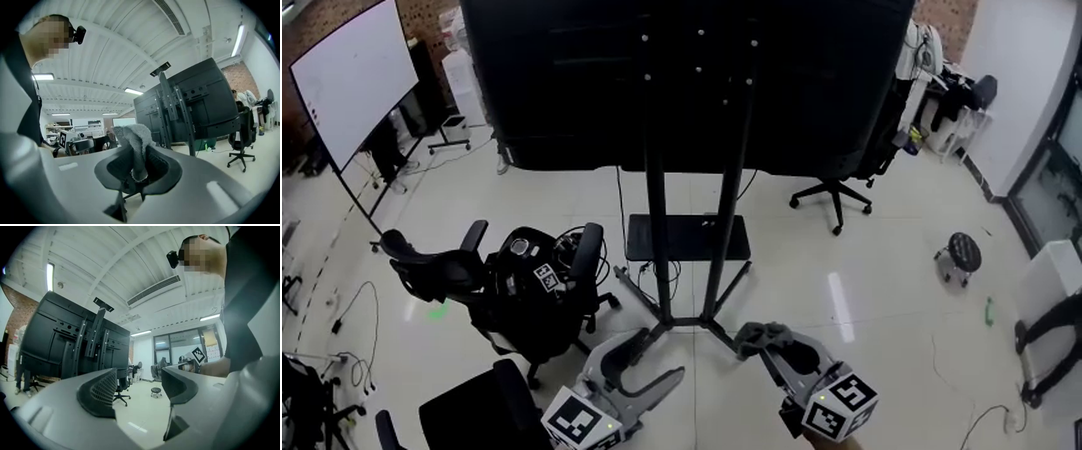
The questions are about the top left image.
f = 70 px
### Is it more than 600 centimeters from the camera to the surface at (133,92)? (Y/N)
N

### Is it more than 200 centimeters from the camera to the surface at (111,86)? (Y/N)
Y

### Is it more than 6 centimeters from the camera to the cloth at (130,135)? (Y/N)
Y

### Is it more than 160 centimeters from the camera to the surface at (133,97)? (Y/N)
Y

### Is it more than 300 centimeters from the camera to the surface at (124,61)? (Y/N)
N

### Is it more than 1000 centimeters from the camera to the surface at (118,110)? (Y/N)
N

